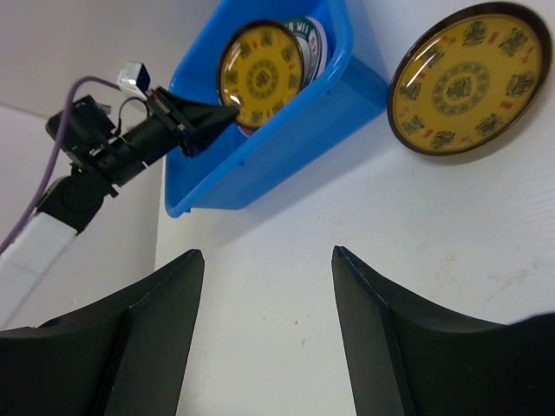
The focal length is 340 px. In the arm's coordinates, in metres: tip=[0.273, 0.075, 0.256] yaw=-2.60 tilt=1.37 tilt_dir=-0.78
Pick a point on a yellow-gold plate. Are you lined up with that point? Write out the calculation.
Yellow-gold plate: pixel (473, 74)
Spot straight below the gripper: (487, 296)
Error right in the image: about 0.039 m (measured in the arm's xy plane; from this camera angle, the point appears left of the landing spot)
Error up in the image: about 0.204 m
Image right, in the arm's axes = (cos(yaw), sin(yaw)) = (cos(-2.60), sin(-2.60)) = (-0.857, -0.516)
Image up, in the arm's axes = (-sin(yaw), cos(yaw)) = (0.516, -0.857)
Move = error right * image right + error up * image up = 0.039 * (-0.857, -0.516) + 0.204 * (0.516, -0.857) = (0.072, -0.195) m
Goal = tip + move = (0.273, 0.075) + (0.072, -0.195) = (0.345, -0.120) m
Length of the move = sqrt(0.072^2 + (-0.195)^2) = 0.208 m
Lined up (within 0.02 m)? 0.208 >= 0.02, so no
